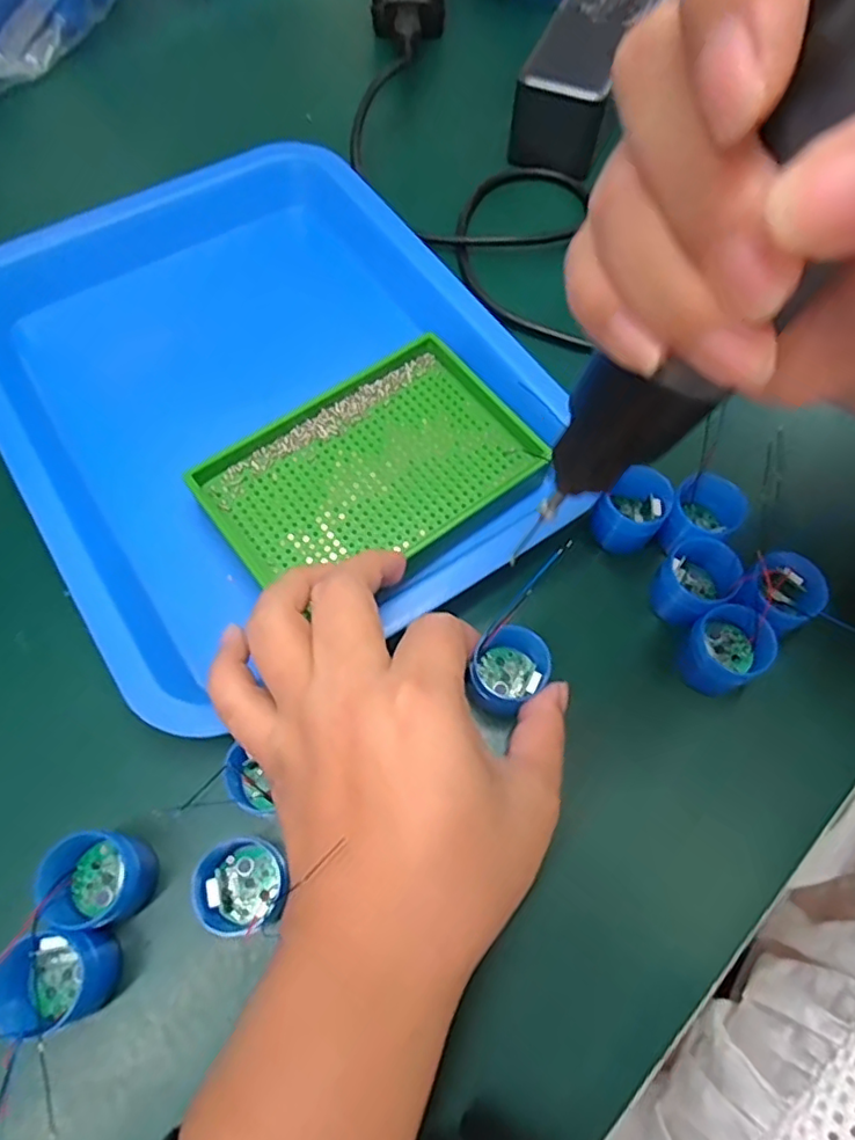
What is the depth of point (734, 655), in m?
0.254
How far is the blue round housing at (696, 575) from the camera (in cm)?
27.8
